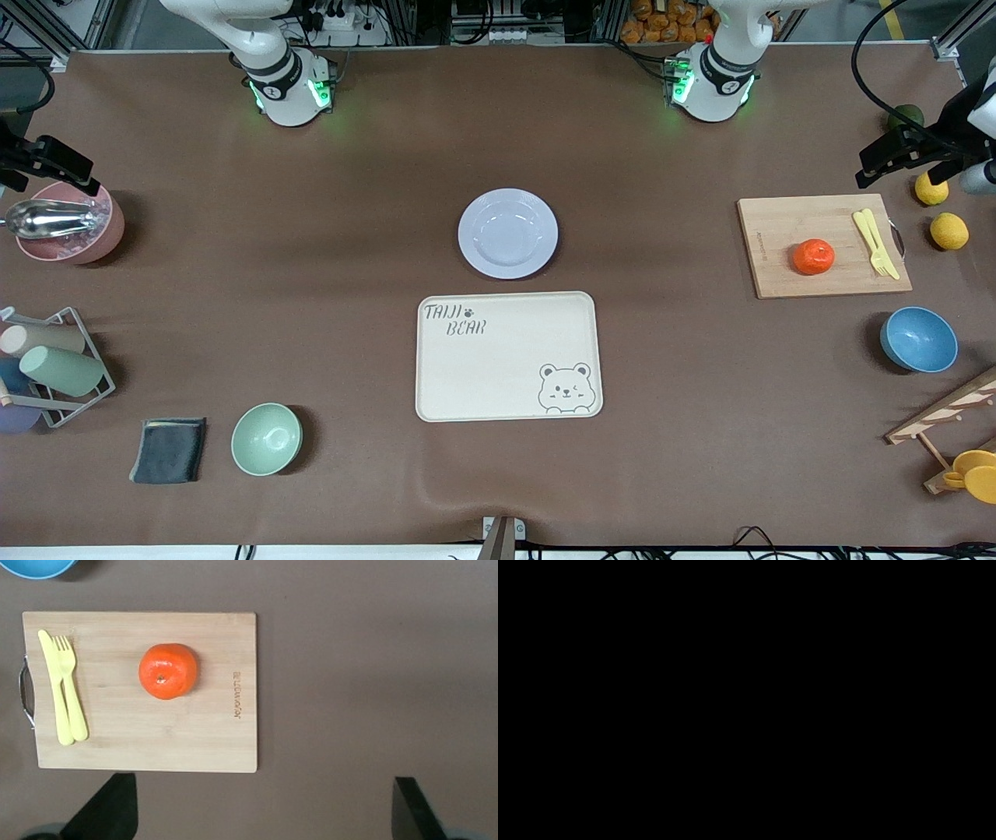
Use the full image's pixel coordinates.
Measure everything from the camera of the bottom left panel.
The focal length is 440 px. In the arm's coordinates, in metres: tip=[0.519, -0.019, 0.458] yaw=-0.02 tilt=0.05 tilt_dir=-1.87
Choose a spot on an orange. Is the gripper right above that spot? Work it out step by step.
Orange: at (168, 671)
Spot straight below the gripper: (290, 635)
Offset right in the image ≈ -0.156 m
Offset up in the image ≈ -0.035 m
Image right, in the arm's axes = (cos(yaw), sin(yaw)) = (cos(-0.02), sin(-0.02)) = (1.000, -0.020)
Image up, in the arm's axes = (-sin(yaw), cos(yaw)) = (0.020, 1.000)
Move = offset right · image right + offset up · image up = -0.156 · (1.000, -0.020) + (-0.035) · (0.020, 1.000) = (-0.157, -0.032) m
Target = tip + move = (0.519, -0.019) + (-0.157, -0.032) = (0.362, -0.051) m
Distance to move = √((-0.157)² + (-0.032)²) = 0.160 m
Lined up (within 0.02 m)? 0.160 ≥ 0.02, so no
